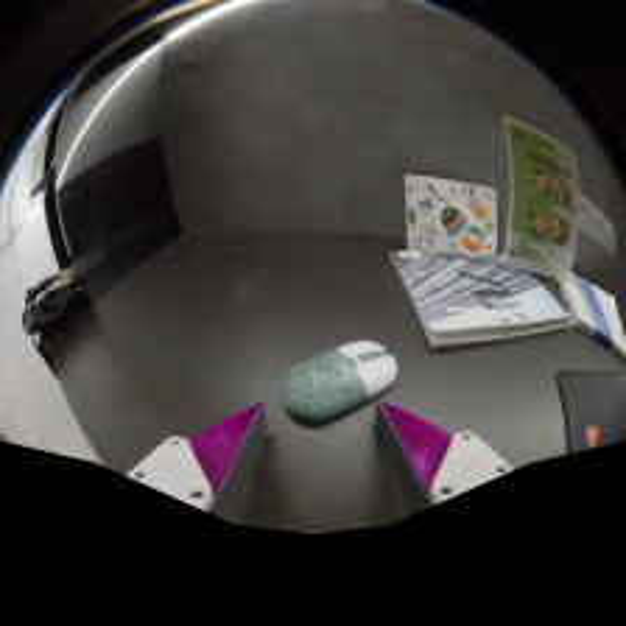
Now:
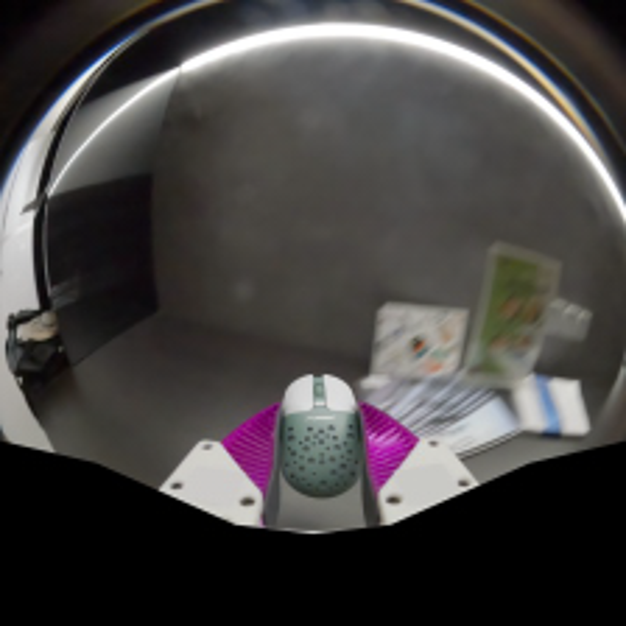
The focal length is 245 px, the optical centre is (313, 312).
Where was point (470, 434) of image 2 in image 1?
[522, 312]
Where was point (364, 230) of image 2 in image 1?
[374, 110]
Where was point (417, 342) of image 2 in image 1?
[449, 216]
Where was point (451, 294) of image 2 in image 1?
[477, 169]
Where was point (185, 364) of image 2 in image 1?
[206, 266]
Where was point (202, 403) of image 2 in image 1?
[219, 292]
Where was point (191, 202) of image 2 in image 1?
[200, 126]
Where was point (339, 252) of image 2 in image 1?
[352, 133]
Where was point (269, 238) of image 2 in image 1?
[280, 134]
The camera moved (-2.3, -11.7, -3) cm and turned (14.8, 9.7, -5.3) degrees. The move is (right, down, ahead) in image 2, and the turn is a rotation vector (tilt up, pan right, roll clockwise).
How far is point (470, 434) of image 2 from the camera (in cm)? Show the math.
Match in image 1: (522, 312)
Lens distortion: too large to triangulate
Depth ≈ 31.7 cm
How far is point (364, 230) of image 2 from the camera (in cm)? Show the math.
Match in image 1: (374, 110)
Lens distortion: too large to triangulate
Depth ≈ 48.7 cm
